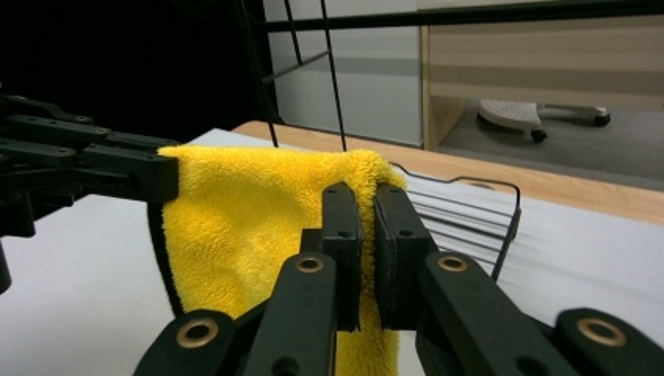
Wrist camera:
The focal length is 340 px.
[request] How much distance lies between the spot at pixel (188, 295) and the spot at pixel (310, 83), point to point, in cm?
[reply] 167.2 centimeters.
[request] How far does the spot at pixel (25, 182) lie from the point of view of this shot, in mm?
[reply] 139 millimeters.
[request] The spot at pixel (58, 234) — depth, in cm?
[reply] 49.3 centimeters.
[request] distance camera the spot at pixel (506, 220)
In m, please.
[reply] 0.379 meters.
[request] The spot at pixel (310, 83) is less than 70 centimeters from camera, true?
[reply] No.
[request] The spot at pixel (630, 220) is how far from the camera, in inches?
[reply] 13.8 inches.
